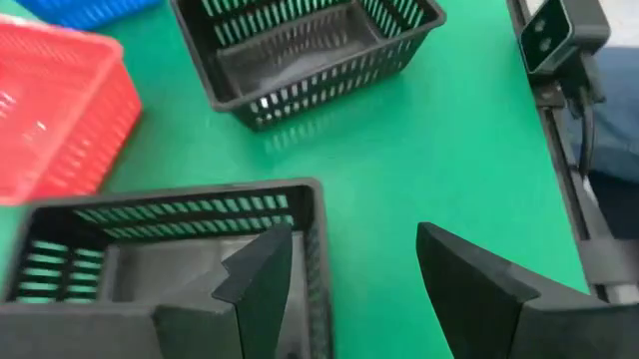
Query: If the robot kept only the right half of the image, would the part of the red basket at column 54, row 153 still be visible?
Result: no
Query: Would the red basket at column 54, row 153 be left of centre in a horizontally flipped copy of this image?
Result: no
